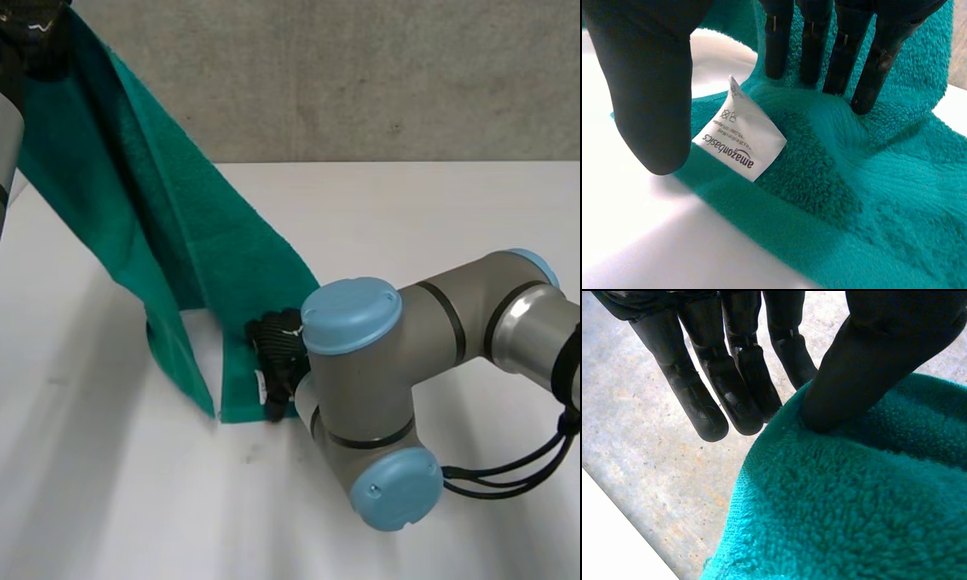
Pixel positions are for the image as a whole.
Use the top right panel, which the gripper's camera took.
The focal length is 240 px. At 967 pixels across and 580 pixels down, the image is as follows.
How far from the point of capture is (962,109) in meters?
0.408

